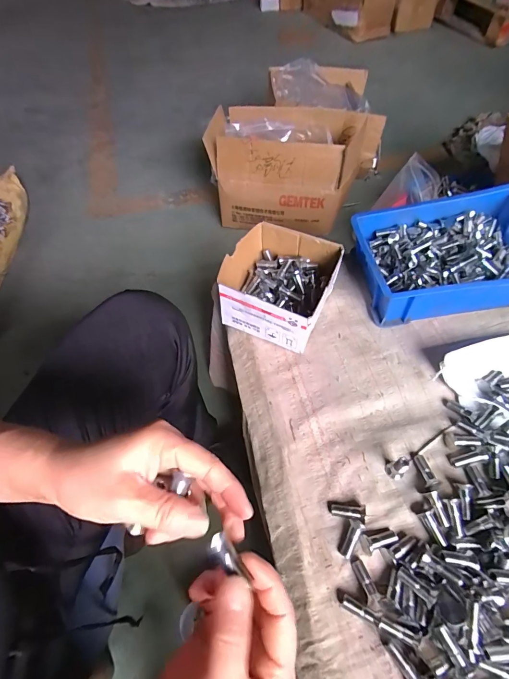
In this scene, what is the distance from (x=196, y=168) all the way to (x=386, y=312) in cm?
114.2

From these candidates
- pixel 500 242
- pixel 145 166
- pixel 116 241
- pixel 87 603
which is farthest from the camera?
pixel 145 166

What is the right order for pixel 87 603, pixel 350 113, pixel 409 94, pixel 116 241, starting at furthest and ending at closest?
pixel 409 94, pixel 116 241, pixel 350 113, pixel 87 603

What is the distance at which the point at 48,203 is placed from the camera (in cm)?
116.7

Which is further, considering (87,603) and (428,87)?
(428,87)

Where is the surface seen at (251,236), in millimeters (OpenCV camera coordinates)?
(-5, -153, 528)

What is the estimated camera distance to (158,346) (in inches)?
15.73

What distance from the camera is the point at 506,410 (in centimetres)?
43.3

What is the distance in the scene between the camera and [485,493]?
1.238ft

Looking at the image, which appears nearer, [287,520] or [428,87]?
[287,520]

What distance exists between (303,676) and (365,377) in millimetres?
313

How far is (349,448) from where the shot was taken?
16.61 inches

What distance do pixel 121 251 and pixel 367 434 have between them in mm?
1015

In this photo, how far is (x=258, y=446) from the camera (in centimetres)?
43.3

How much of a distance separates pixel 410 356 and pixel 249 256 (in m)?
0.273

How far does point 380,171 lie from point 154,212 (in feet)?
2.881

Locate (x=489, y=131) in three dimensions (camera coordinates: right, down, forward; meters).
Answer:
(0.855, -0.757, 1.297)

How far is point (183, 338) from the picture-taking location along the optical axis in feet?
1.398

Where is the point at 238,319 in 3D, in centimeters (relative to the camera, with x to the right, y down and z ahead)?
(-2.2, -2.8, 49.6)

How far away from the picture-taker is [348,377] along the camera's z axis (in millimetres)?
473

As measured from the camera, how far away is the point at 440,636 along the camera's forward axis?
30.3 cm

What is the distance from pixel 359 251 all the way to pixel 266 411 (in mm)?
292

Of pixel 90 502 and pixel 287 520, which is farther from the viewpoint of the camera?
pixel 287 520
